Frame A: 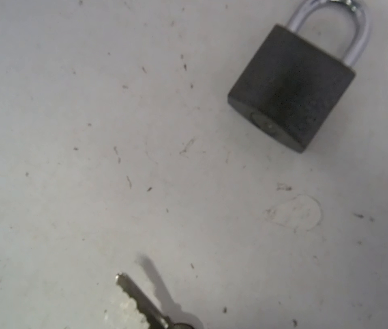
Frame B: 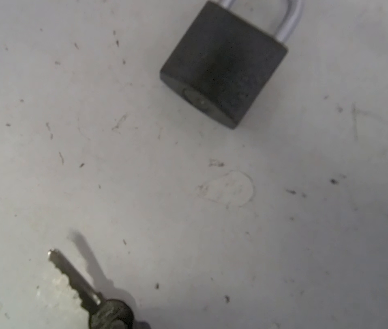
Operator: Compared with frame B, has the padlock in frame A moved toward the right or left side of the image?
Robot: Right.
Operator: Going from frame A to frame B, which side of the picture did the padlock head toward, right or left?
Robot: Left.
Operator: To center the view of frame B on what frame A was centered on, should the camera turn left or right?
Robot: Left.
